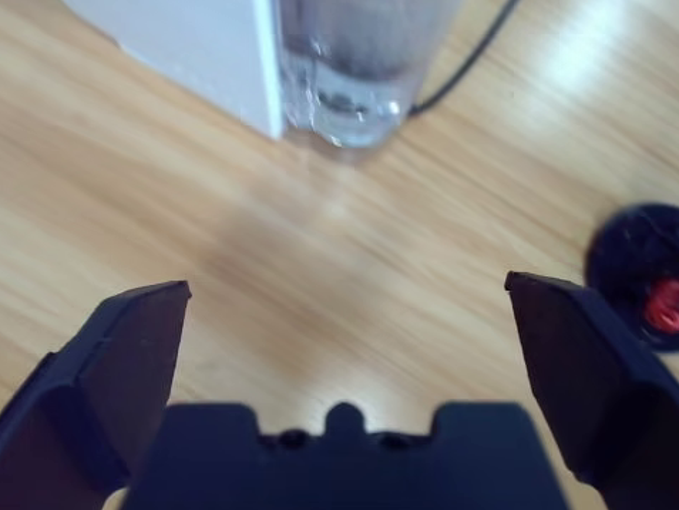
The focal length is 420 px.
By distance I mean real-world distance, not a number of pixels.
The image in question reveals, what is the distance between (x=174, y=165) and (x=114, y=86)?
0.069m

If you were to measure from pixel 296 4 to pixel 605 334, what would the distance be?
0.172 metres

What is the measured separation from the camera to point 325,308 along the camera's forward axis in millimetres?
277

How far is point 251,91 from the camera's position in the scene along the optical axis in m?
0.256

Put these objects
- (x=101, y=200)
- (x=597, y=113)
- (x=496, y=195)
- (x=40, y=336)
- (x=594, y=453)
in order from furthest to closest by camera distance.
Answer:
(x=597, y=113)
(x=496, y=195)
(x=101, y=200)
(x=40, y=336)
(x=594, y=453)

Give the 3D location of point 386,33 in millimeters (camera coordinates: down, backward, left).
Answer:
(-89, -183, -19)

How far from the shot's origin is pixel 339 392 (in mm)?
265

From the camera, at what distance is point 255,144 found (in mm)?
299

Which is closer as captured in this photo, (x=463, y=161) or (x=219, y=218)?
(x=219, y=218)

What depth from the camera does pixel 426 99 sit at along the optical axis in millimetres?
318

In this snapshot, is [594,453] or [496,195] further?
[496,195]

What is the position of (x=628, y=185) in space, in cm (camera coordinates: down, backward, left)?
(-5.1, -31.8, -21.4)

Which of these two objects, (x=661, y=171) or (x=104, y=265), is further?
(x=661, y=171)

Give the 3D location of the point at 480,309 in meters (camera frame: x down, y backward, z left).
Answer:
(0.038, -0.287, -0.097)

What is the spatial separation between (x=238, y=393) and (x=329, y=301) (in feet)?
0.272

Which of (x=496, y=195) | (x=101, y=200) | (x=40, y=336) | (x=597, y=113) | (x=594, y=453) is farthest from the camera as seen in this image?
(x=597, y=113)

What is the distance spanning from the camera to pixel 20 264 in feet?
0.872

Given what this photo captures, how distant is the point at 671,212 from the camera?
306mm

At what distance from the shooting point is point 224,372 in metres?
0.261

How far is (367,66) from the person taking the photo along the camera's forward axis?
0.205 meters

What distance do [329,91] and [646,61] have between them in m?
0.275

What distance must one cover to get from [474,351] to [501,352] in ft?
0.063

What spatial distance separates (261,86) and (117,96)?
120 mm
